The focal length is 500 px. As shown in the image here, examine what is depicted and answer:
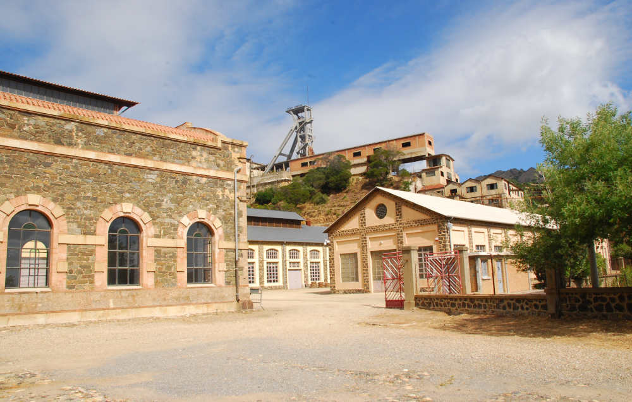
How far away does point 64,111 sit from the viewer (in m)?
13.6

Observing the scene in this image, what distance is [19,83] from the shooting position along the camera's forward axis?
1983cm

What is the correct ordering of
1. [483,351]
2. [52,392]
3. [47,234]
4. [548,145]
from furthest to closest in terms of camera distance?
[47,234] > [548,145] > [483,351] > [52,392]

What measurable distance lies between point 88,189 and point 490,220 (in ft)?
68.7

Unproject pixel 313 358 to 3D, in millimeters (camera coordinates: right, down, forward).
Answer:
(-35, 2506, 7957)

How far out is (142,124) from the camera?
15.7 m

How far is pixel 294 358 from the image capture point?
8.00 meters

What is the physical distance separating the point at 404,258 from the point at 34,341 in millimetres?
10331

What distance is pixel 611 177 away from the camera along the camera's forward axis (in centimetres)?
938

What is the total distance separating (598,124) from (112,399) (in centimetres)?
1007

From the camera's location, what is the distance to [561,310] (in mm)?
11758

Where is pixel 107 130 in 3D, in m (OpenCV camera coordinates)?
(-5.99, -2.03, 14.35)

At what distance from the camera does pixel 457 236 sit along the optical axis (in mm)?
24875

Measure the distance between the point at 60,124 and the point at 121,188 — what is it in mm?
2330

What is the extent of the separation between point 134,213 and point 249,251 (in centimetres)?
2499

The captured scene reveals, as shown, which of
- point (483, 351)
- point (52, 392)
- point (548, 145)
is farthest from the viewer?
point (548, 145)

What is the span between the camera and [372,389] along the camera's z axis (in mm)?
5770

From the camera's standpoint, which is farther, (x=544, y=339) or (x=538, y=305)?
(x=538, y=305)

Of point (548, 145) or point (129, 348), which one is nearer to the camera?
point (129, 348)

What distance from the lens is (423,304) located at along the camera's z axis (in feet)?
50.5

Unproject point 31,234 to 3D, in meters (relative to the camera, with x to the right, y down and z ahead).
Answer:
(-7.28, 0.87, 12.78)

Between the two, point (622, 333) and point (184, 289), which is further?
point (184, 289)

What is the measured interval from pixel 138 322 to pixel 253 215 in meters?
30.1
